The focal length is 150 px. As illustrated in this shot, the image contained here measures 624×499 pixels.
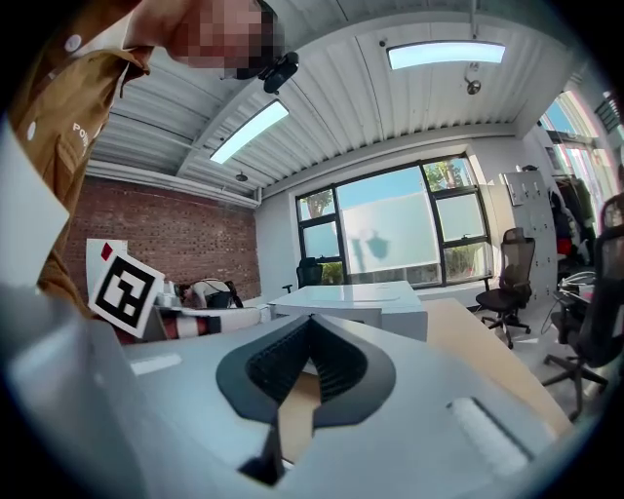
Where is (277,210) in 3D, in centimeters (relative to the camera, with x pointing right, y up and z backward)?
(-80.0, 80.8, -323.7)

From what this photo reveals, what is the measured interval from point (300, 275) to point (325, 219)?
48.80 inches

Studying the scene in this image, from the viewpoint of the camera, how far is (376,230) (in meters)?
2.558

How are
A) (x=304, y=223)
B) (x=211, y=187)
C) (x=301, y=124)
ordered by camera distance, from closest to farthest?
(x=301, y=124)
(x=211, y=187)
(x=304, y=223)

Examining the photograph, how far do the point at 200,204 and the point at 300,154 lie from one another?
7.021 ft

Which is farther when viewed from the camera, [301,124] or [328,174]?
[328,174]

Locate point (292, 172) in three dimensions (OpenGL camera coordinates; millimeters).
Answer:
(-432, 1522, -2881)

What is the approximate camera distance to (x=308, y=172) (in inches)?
109.43

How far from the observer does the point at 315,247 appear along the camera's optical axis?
3131 mm

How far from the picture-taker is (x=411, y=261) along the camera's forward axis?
2258 mm

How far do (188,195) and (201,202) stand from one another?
28.0cm

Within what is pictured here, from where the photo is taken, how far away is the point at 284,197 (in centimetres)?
315.6

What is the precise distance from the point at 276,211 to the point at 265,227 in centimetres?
46.7

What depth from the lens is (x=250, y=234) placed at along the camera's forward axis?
3.386 m

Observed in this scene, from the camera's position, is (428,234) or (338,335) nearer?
(338,335)

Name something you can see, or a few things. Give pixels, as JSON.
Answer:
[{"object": "microwave", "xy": [350, 298]}]

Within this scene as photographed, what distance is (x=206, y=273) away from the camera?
7.899 ft

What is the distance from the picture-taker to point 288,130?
70.26 inches
